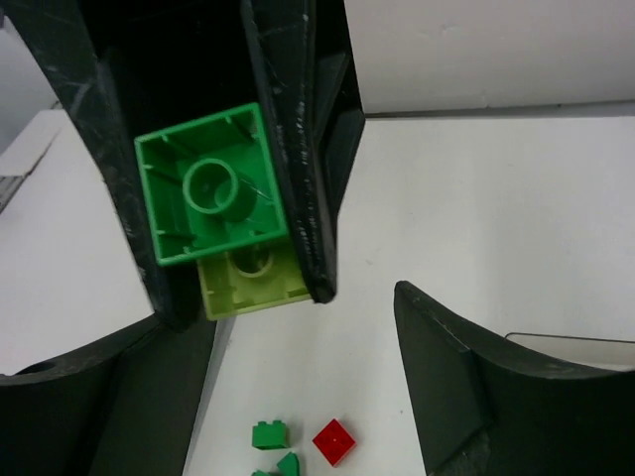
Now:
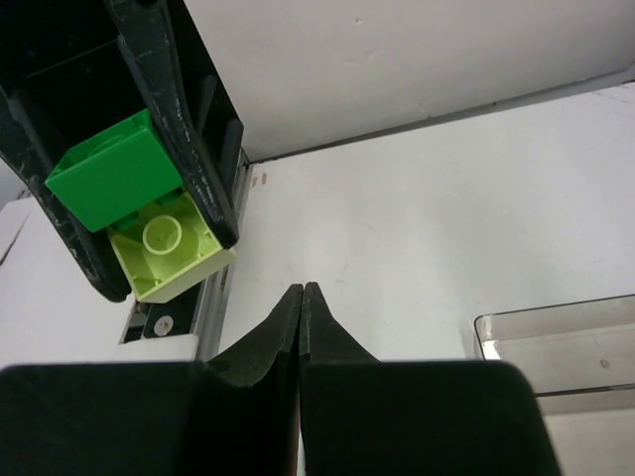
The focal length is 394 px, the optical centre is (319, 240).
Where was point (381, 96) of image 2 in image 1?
[445, 76]
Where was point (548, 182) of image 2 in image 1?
[603, 205]
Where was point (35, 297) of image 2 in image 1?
[62, 215]
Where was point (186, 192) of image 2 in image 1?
moved
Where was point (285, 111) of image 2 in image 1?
hidden
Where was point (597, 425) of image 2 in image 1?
hidden
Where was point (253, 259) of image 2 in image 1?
hidden
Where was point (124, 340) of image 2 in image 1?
hidden
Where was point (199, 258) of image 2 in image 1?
moved
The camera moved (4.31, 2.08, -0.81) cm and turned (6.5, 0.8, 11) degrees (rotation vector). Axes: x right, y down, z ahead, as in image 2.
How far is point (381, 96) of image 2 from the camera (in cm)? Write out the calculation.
In image 1: (445, 76)
Lens distortion: small
Corrected for the turn = (445, 76) rotated by (-6.5, -0.8, -11) degrees = (406, 107)
Parallax in x = 406 − 381 = 25 px
Pixels from centre = 406 − 319 = 87 px
Depth = (focal length × move right − pixels from centre × move ahead) ÷ parallax = (394 × 4.31 − 87 × (-0.81)) ÷ 25 = (1698.14 − (-70.47)) ÷ 25 = 1768.61 ÷ 25 = 70.7 cm
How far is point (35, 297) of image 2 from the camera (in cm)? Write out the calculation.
In image 1: (62, 215)
Lens distortion: small
Corrected for the turn = (62, 215) rotated by (-6.5, -0.8, -11) degrees = (57, 310)
Parallax in x = 57 − 35 = 22 px
Pixels from centre = 57 − 319 = -262 px
Depth = (focal length × move right − pixels from centre × move ahead) ÷ parallax = (394 × 4.31 − (-262) × (-0.81)) ÷ 22 = (1698.14 − 212.22) ÷ 22 = 1485.92 ÷ 22 = 67.5 cm
